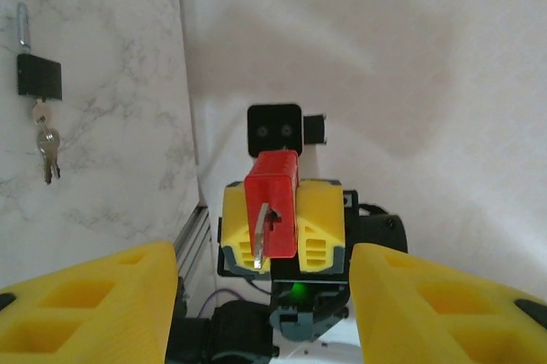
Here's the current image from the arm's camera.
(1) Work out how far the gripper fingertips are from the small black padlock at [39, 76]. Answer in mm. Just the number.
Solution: 228
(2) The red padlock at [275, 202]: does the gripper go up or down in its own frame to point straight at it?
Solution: down
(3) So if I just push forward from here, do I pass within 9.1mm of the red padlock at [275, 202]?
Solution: no
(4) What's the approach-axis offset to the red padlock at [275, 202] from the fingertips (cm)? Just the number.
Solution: 5.4
